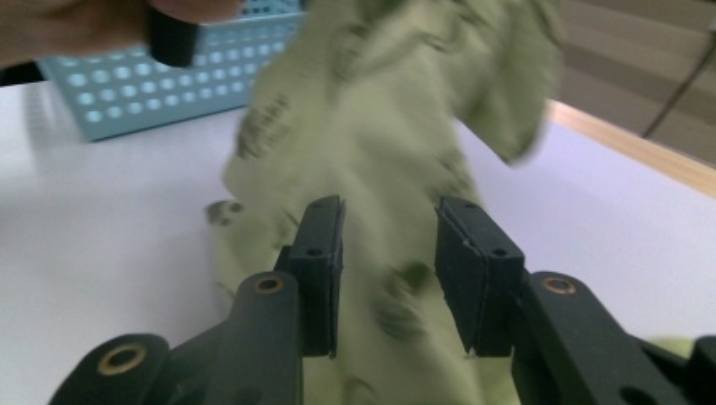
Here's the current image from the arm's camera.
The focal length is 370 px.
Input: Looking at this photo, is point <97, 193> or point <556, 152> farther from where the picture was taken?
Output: point <556, 152>
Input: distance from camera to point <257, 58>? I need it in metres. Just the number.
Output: 0.344
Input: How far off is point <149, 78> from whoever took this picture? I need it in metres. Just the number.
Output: 0.301
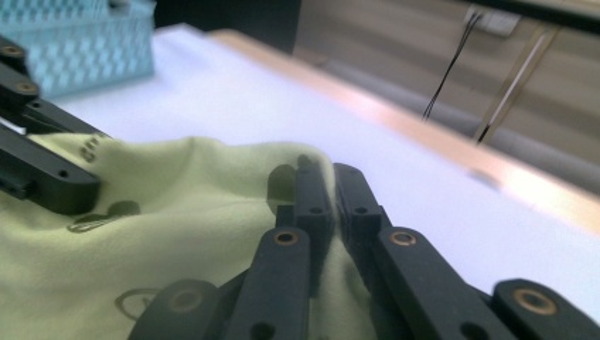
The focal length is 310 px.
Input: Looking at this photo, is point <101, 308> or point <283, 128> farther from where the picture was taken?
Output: point <283, 128>
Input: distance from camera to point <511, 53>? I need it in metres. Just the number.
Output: 1.120
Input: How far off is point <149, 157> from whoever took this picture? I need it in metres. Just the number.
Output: 0.122
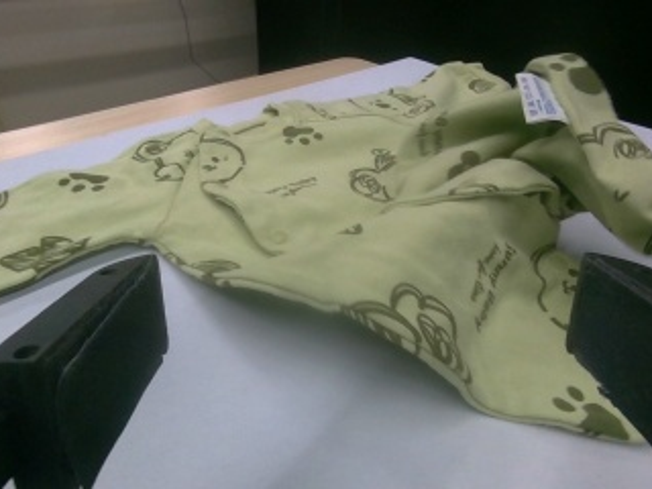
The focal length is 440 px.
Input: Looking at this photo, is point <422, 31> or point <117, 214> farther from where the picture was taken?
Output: point <422, 31>
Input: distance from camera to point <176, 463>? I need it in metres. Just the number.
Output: 0.147
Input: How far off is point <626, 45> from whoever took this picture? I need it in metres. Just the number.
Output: 0.705
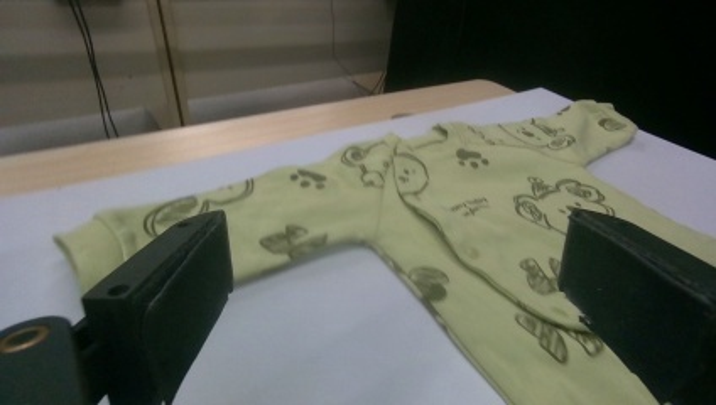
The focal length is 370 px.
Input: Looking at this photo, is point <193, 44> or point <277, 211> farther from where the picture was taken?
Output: point <193, 44>
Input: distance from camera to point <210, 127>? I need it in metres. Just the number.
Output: 0.393
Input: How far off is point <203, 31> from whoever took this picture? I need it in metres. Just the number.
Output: 1.232
